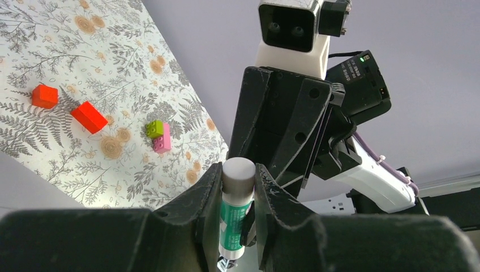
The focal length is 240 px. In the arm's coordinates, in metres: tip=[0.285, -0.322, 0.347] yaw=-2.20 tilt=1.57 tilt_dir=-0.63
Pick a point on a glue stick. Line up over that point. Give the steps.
Glue stick: pixel (239, 166)
Going straight down, the gripper lands at: (7, 252)
Gap right in the picture: about -0.008 m, ignoring height (the point only appears right of the landing spot because of the viewpoint)
Gap up in the picture: about -0.004 m
Picture right, in the arm's axes = (cos(yaw), sin(yaw)) = (cos(-2.20), sin(-2.20)) = (-0.589, -0.808)
Picture up, in the arm's axes = (-sin(yaw), cos(yaw)) = (0.808, -0.589)
Move = gap right * picture right + gap up * picture up = -0.008 * (-0.589, -0.808) + (-0.004) * (0.808, -0.589) = (0.001, 0.009) m
New position = tip + move = (0.285, -0.322) + (0.001, 0.009) = (0.286, -0.313) m
Length of the move = sqrt(0.001^2 + 0.009^2) = 0.009 m
Lined up already (within 0.02 m)? 0.009 < 0.02, so yes
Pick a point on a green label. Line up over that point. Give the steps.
Green label: pixel (232, 213)
Going straight down, the gripper lands at: (7, 252)
Gap right in the picture: about 0.010 m
Gap up in the picture: about -0.022 m, ignoring height (the point only appears above the landing spot because of the viewpoint)
Picture right, in the arm's axes = (cos(yaw), sin(yaw)) = (cos(-2.20), sin(-2.20)) = (-0.589, -0.808)
Picture up, in the arm's axes = (-sin(yaw), cos(yaw)) = (0.808, -0.589)
Move = gap right * picture right + gap up * picture up = 0.010 * (-0.589, -0.808) + (-0.022) * (0.808, -0.589) = (-0.024, 0.005) m
New position = tip + move = (0.285, -0.322) + (-0.024, 0.005) = (0.261, -0.317) m
Length of the move = sqrt((-0.024)^2 + 0.005^2) = 0.025 m
Lined up already (within 0.02 m)? 0.025 >= 0.02, so no
